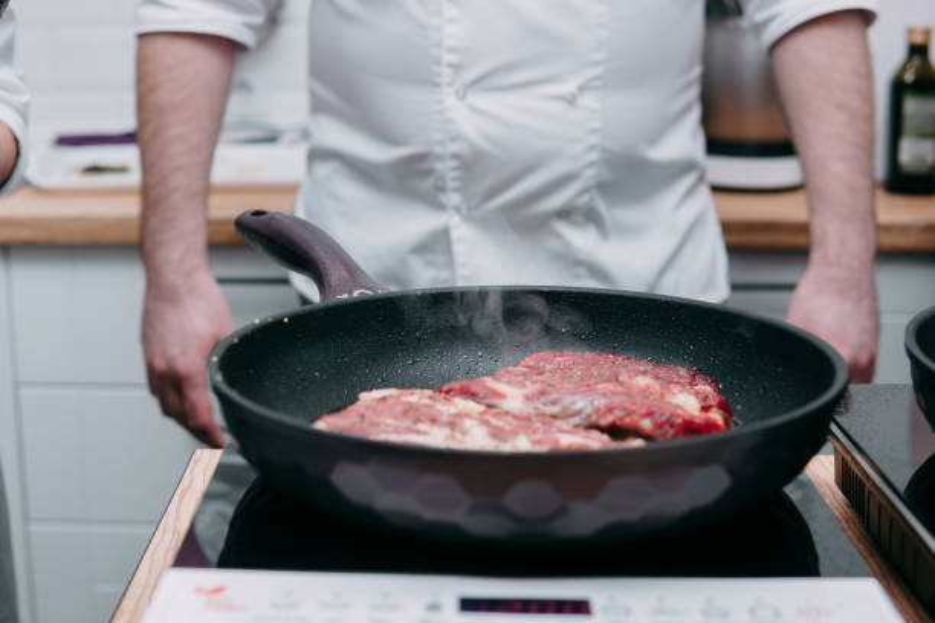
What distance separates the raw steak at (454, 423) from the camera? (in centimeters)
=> Approx. 66.0 cm
